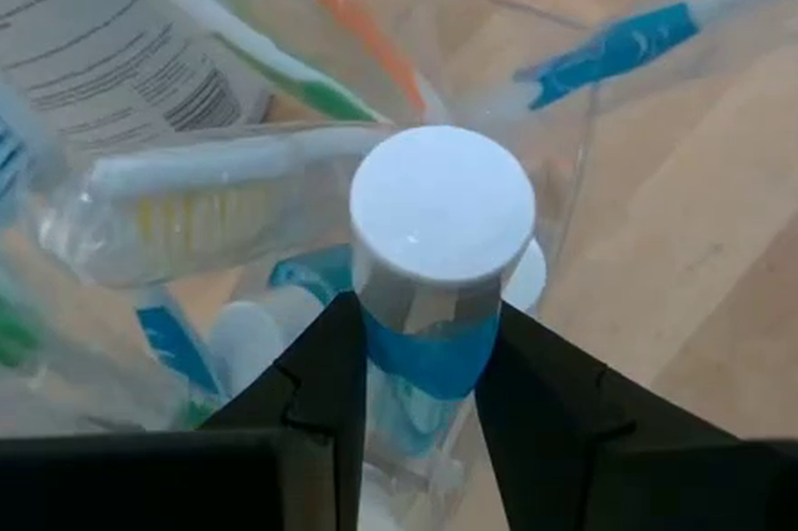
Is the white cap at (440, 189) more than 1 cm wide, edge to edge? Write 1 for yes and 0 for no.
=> 1
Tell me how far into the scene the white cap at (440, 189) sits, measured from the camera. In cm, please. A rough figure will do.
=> 8 cm.
